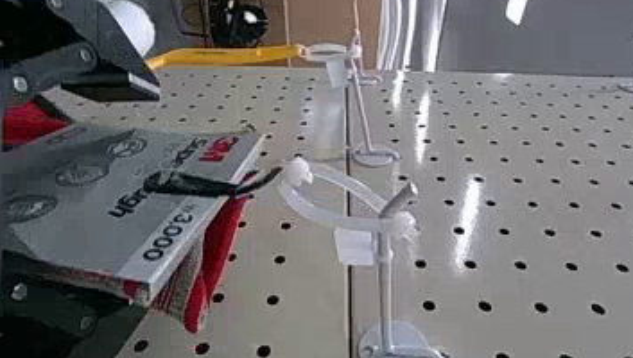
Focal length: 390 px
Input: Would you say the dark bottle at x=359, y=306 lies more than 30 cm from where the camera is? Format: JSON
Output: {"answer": null}
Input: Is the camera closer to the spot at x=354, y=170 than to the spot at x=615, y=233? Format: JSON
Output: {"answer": false}
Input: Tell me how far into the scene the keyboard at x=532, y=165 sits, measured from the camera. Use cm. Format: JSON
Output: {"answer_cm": null}
